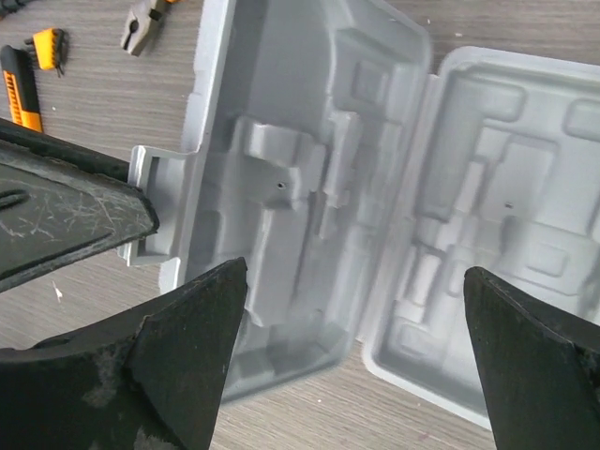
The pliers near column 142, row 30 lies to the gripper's left.
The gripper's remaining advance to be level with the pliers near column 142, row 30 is 0.248 metres.
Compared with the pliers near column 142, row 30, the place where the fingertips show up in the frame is lower.
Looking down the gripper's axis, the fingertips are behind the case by 0.083 metres.
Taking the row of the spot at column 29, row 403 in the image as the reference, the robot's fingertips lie above it.
